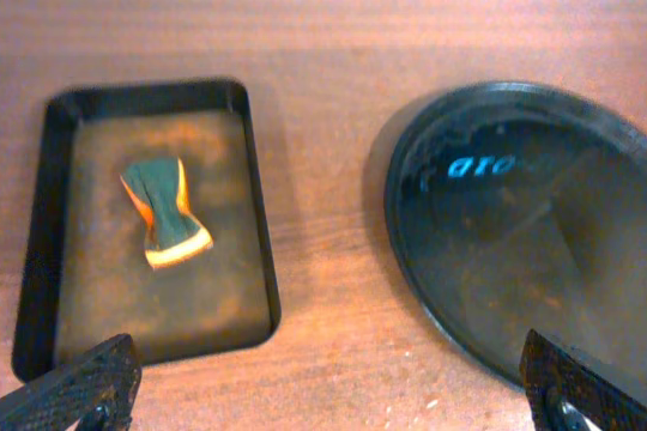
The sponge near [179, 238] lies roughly 26 centimetres from the fingertips.
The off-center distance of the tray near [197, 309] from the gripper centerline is 11 centimetres to the left.
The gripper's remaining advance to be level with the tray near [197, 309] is 19 centimetres.
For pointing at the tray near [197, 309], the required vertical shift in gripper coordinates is down.
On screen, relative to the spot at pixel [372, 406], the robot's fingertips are higher.
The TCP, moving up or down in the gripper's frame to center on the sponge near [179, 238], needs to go 8 centimetres down.
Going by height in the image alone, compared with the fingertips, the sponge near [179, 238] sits higher.
